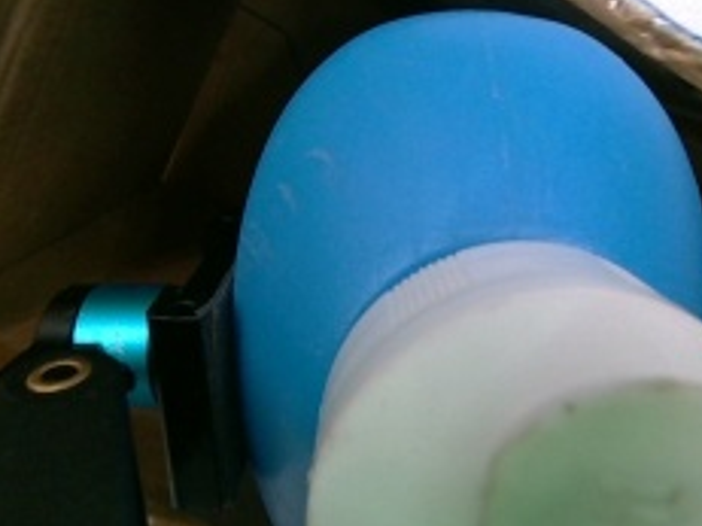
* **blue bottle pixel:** (466, 208)
